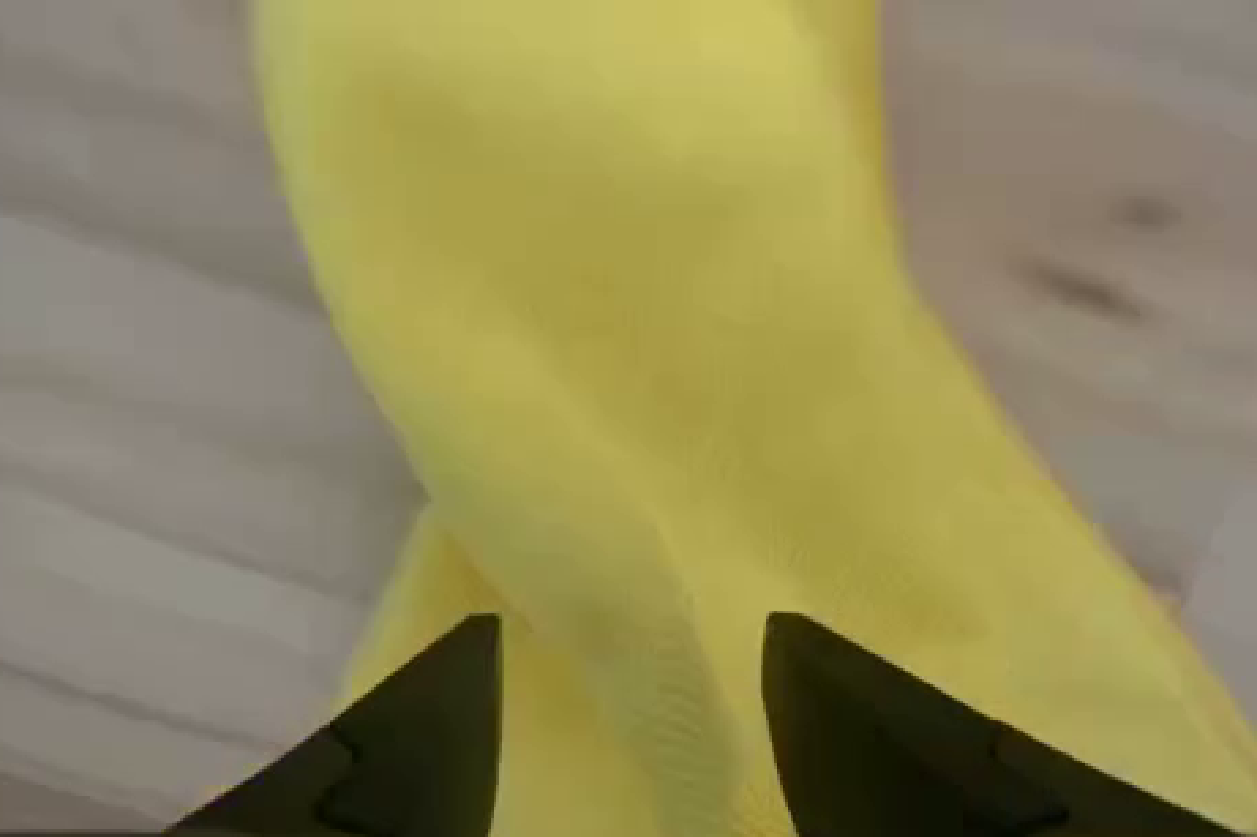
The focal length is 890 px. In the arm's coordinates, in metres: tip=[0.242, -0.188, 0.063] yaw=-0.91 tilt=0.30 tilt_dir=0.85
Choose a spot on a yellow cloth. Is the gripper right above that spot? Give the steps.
Yellow cloth: at (612, 546)
Going straight down, the gripper lands at: (645, 576)
Gap right in the image: about -0.006 m
Gap up in the image: about 0.006 m
Image right, in the arm's axes = (cos(yaw), sin(yaw)) = (cos(-0.91), sin(-0.91)) = (0.614, -0.790)
Image up, in the arm's axes = (-sin(yaw), cos(yaw)) = (0.790, 0.614)
Move = gap right * image right + gap up * image up = -0.006 * (0.614, -0.790) + 0.006 * (0.790, 0.614) = (0.001, 0.008) m
Goal = tip + move = (0.242, -0.188) + (0.001, 0.008) = (0.243, -0.180) m
Length of the move = sqrt(0.001^2 + 0.008^2) = 0.008 m
Lined up (within 0.02 m)? 0.008 < 0.02, so yes
